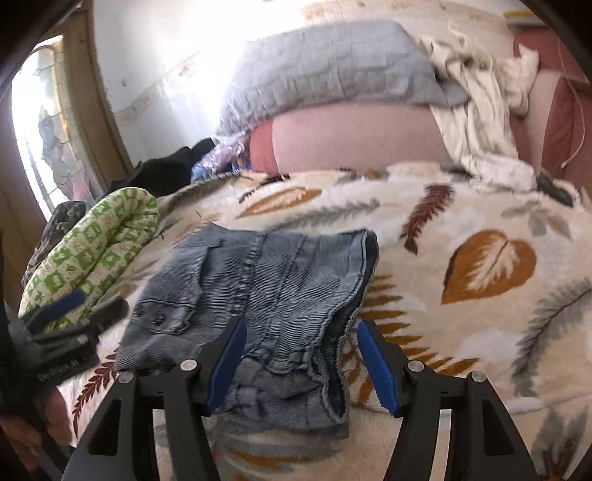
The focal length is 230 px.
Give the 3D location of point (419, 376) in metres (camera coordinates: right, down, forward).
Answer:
(0.043, 0.042, 0.066)

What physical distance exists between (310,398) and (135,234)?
52.7 cm

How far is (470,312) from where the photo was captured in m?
0.168

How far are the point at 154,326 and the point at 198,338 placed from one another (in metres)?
0.058

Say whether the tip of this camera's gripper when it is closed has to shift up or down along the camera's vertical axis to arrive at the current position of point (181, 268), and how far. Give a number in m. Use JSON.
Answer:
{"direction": "up", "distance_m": 0.028}

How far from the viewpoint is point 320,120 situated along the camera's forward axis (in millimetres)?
473

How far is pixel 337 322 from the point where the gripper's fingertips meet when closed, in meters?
0.024

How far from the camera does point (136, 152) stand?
92.5 centimetres

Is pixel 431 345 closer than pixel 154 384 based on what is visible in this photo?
No

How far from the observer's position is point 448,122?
354mm

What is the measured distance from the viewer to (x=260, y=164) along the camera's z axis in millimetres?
574

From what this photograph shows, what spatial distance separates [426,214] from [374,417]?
28.1cm

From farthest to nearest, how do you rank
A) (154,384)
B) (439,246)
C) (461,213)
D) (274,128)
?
(274,128) → (461,213) → (439,246) → (154,384)

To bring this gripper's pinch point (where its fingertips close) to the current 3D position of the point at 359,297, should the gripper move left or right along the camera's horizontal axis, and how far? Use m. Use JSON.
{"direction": "right", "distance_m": 0.043}

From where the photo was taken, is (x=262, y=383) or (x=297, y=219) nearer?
(x=262, y=383)

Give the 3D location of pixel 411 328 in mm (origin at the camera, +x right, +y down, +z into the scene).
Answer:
(100, 61, 180)

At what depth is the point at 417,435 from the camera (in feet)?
0.137

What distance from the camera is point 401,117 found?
403 mm

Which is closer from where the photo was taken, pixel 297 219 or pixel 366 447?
pixel 366 447

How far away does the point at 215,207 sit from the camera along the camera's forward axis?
0.511m

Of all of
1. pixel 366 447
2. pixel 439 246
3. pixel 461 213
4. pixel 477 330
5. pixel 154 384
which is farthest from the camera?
pixel 461 213

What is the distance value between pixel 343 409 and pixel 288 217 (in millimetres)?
321

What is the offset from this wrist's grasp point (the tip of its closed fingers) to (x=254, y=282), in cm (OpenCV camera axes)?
(-4.1, -1.6, 6.8)

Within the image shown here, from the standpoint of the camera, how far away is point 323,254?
20.8 centimetres

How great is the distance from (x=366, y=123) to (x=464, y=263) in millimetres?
392

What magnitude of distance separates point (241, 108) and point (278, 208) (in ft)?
1.100

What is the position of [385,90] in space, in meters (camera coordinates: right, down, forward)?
(0.191, -0.378, 0.374)
